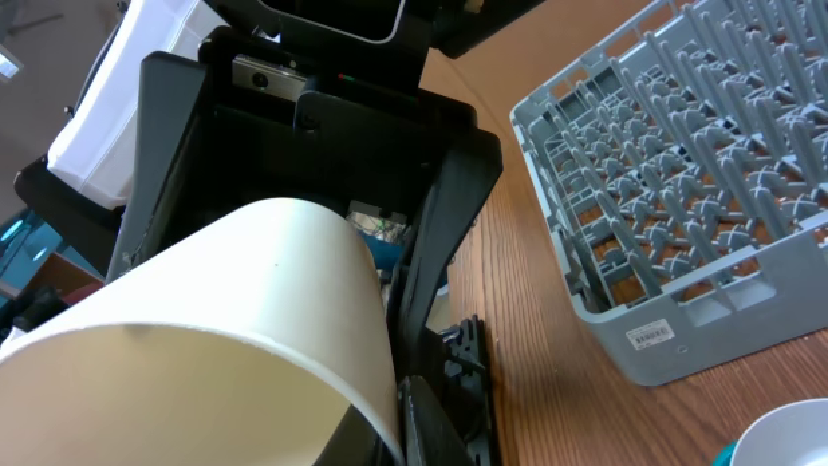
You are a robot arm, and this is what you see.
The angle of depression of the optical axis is 26 deg.
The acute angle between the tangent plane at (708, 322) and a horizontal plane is 83 deg.
